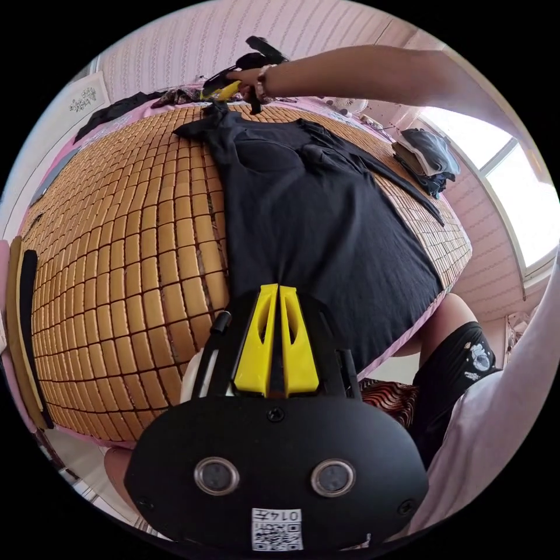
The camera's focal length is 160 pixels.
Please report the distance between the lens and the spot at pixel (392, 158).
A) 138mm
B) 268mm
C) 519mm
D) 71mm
C) 519mm
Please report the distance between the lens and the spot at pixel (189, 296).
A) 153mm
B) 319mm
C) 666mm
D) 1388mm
A) 153mm
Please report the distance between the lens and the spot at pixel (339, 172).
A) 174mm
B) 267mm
B) 267mm
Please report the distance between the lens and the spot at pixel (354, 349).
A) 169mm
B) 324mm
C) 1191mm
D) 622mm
A) 169mm
